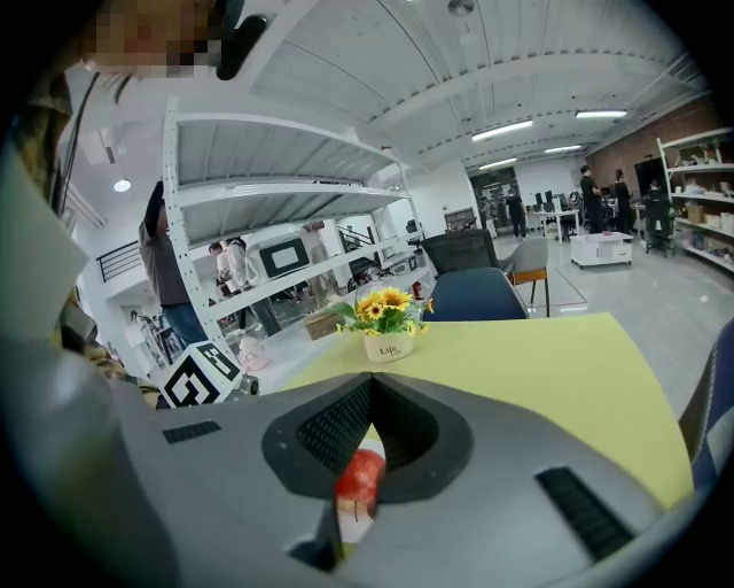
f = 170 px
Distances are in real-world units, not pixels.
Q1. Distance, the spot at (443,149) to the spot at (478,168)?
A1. Roughly 1.81 m in a straight line.

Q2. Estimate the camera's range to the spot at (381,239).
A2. Estimated at 2.24 m.

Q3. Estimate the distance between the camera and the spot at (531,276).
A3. Approximately 1.17 m.

